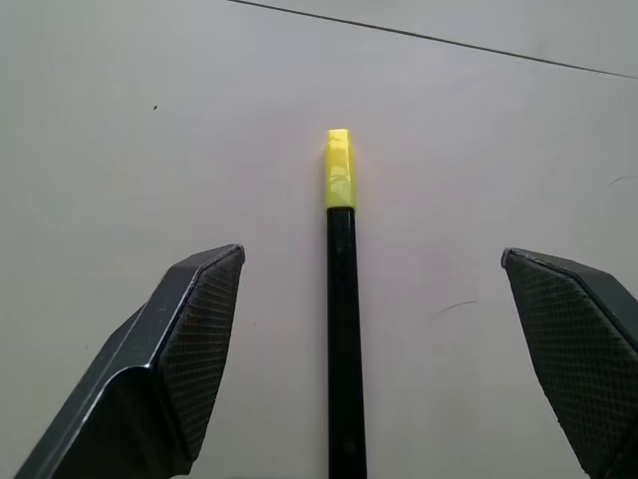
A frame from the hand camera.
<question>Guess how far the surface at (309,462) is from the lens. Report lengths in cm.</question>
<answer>10.5cm from the camera.</answer>
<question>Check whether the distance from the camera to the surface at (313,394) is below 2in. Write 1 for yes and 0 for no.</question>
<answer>0</answer>
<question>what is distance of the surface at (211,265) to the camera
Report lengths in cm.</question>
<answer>The depth is 7.9cm.</answer>
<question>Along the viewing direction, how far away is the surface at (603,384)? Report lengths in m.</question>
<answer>Roughly 0.064m from the viewpoint.</answer>
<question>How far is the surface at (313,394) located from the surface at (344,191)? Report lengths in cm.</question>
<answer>The distance is about 6.6cm.</answer>
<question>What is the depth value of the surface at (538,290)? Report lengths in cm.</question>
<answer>The surface at (538,290) sits about 8.5cm away.</answer>
